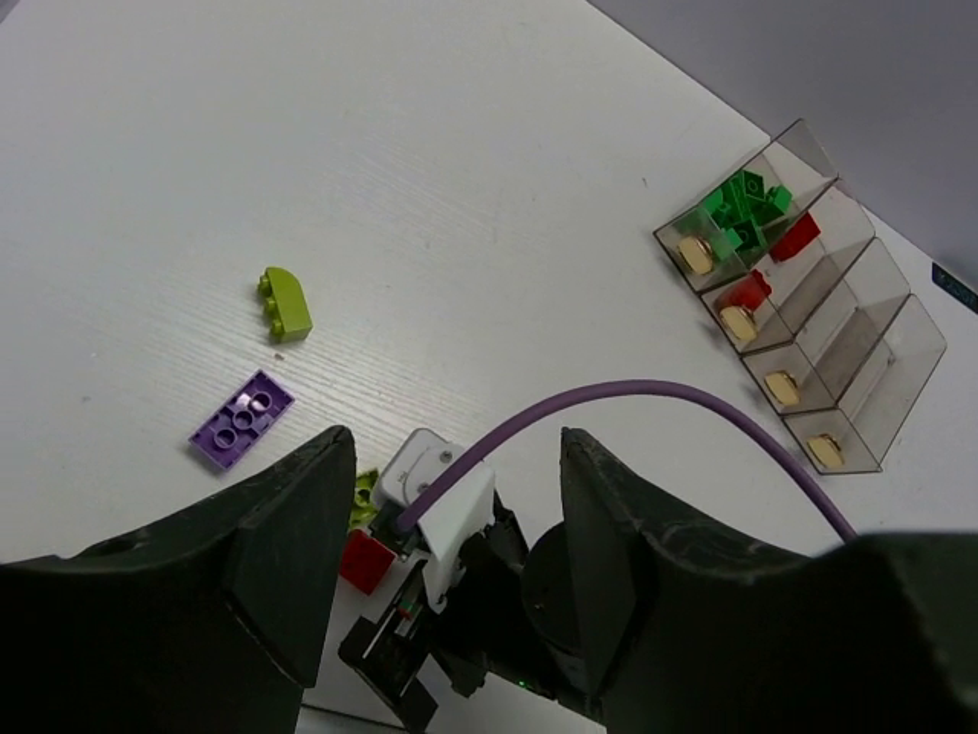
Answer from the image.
Prompt: If the camera were rotated 180 degrees about its viewing axis, would the purple lego at (255, 405) appear to the left of the gripper?
Response: no

Prompt: If I flick the curved yellow-green lego at (286, 309) sideways toward whichever left-or-right border of the image is farthest, does it go left or right?
Response: right

